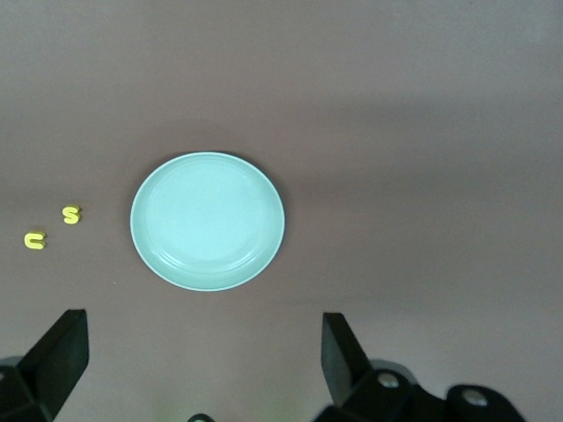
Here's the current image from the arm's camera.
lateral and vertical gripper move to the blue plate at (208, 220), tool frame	2.2 cm to the left, then 4.5 cm down
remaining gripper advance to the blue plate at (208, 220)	37.5 cm
